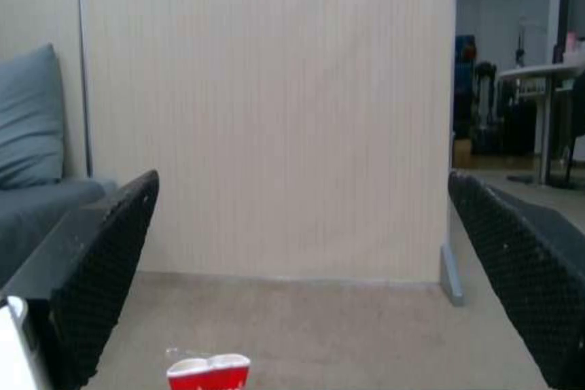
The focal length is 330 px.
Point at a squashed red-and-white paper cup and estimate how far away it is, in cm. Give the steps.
Location: (221, 374)
Edge pixels: (166, 374), (247, 373)
Size in the image = sqrt((247 - 166)^2 + (374 - 373)^2) = 81 px
Real size ≈ 14.1 cm
Distance from the camera = focal length * real size / size in the image = 330 * 14.1 / 81 = 57.4 cm
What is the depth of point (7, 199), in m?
0.922
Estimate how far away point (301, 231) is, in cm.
122.2
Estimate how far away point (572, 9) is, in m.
4.516
